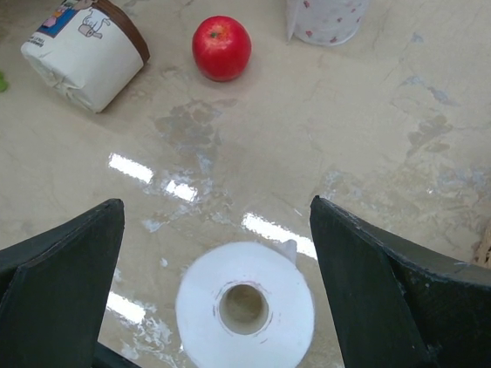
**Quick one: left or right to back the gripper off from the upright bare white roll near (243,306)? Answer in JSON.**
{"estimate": "left"}

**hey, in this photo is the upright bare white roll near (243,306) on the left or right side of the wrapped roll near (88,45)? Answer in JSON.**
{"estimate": "right"}

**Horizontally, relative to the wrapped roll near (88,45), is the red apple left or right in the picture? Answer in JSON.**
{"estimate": "right"}

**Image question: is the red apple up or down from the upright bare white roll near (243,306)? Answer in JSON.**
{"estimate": "up"}

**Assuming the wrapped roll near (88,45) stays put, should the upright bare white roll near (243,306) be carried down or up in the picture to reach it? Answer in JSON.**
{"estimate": "up"}

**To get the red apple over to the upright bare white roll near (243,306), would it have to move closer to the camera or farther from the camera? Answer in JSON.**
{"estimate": "closer"}

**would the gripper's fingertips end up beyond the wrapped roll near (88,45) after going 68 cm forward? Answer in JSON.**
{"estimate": true}

